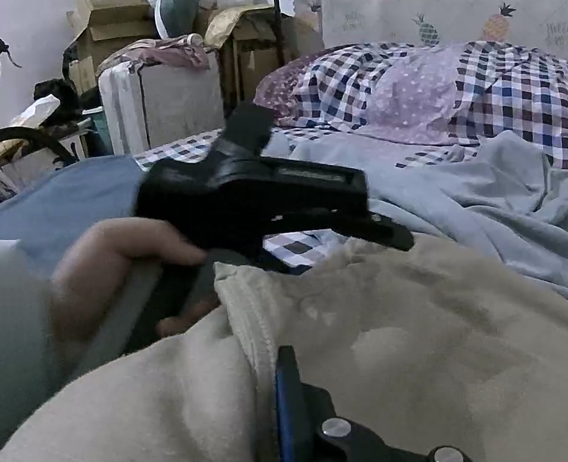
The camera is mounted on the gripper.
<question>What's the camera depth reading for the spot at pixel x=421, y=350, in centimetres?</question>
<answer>about 17.0 cm</answer>
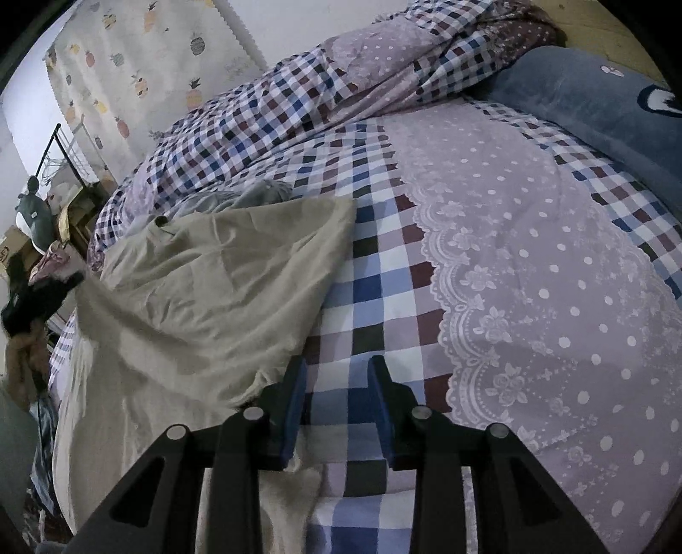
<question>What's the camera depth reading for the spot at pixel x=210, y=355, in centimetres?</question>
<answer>about 20.7 cm</answer>
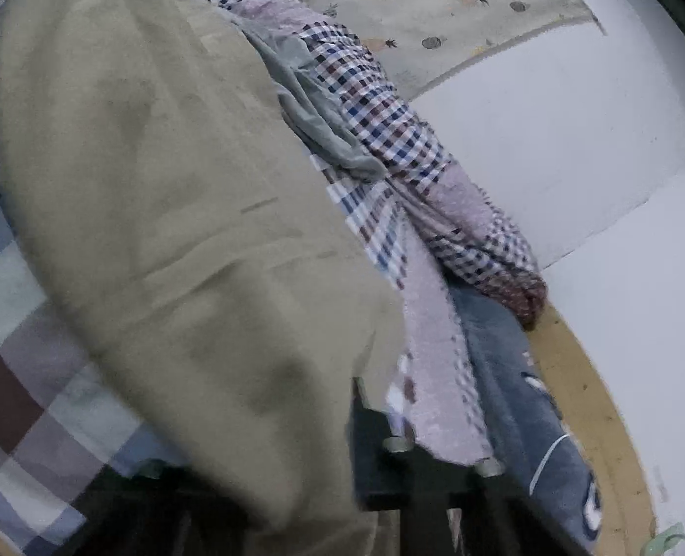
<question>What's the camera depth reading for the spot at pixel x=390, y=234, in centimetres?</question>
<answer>about 58.3 cm</answer>
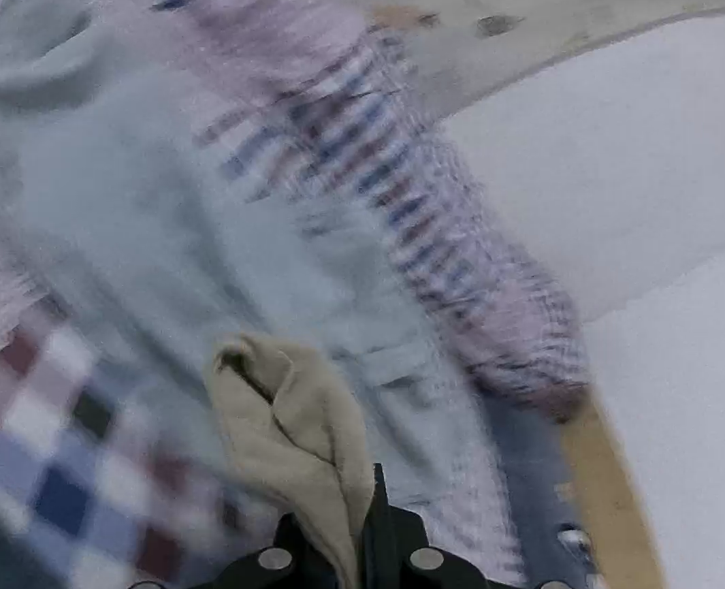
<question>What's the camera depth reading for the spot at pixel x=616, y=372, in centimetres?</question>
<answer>about 144.6 cm</answer>
